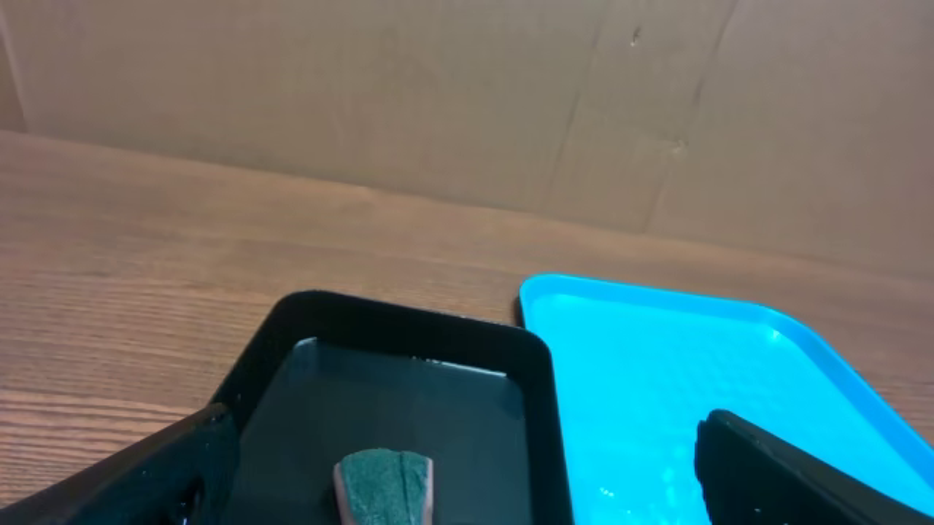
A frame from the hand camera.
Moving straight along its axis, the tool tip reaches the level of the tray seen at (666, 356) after 262 mm.
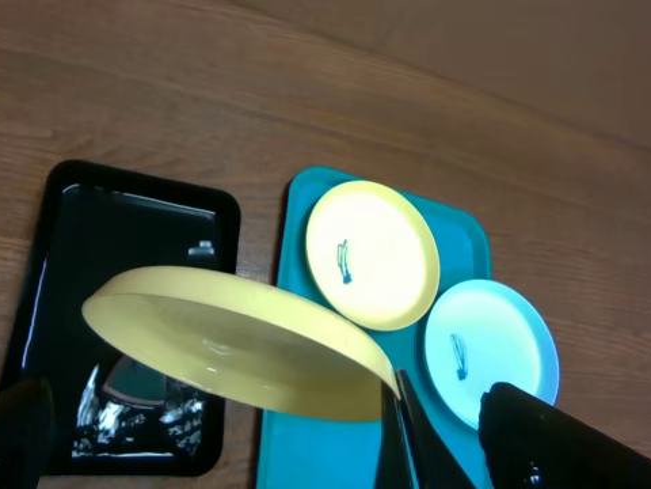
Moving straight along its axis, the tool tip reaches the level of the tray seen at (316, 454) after 241 mm.
